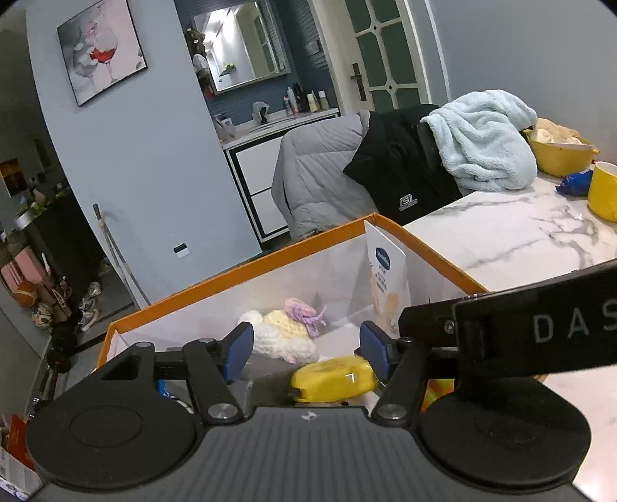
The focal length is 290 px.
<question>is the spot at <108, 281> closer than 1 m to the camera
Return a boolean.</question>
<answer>False</answer>
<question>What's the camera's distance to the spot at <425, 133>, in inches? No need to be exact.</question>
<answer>21 in</answer>
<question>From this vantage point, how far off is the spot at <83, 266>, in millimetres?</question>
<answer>2312 mm</answer>
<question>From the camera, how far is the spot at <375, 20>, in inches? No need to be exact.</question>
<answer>43 in</answer>
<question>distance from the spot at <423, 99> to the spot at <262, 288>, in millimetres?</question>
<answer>1149 mm</answer>
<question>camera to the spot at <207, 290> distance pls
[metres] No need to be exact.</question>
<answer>0.26 m</answer>
